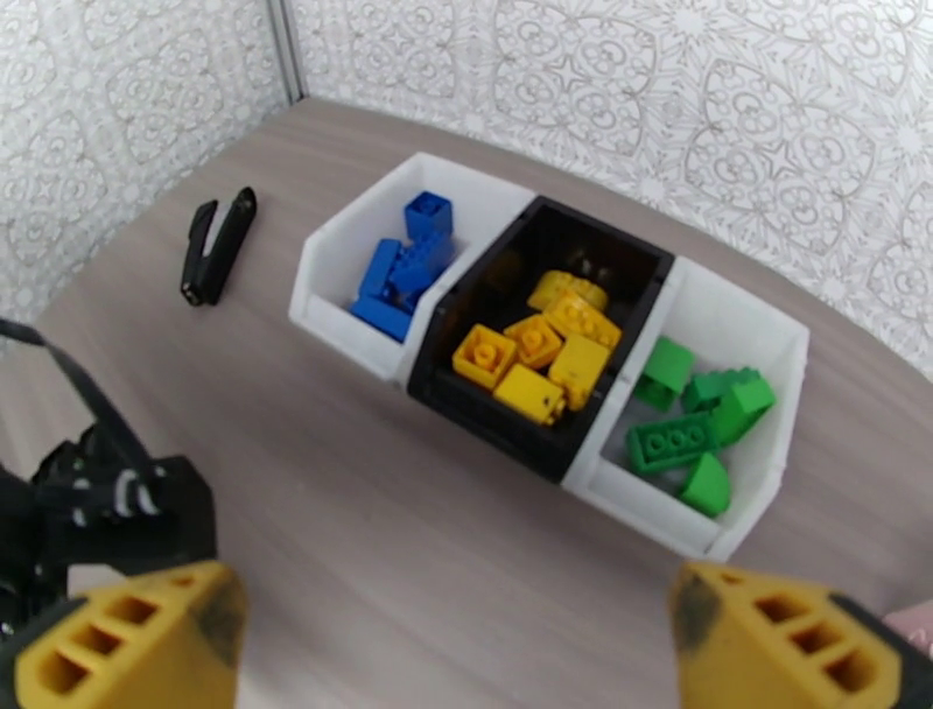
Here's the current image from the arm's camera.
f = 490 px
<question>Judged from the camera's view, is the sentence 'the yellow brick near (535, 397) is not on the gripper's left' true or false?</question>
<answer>True.</answer>
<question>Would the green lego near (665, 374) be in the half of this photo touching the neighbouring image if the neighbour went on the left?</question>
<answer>No.</answer>
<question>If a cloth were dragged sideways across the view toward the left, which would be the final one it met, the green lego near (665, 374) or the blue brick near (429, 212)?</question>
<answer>The blue brick.</answer>
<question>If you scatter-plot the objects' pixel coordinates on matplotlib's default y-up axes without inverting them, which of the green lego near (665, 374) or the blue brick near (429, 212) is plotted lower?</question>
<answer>The blue brick.</answer>
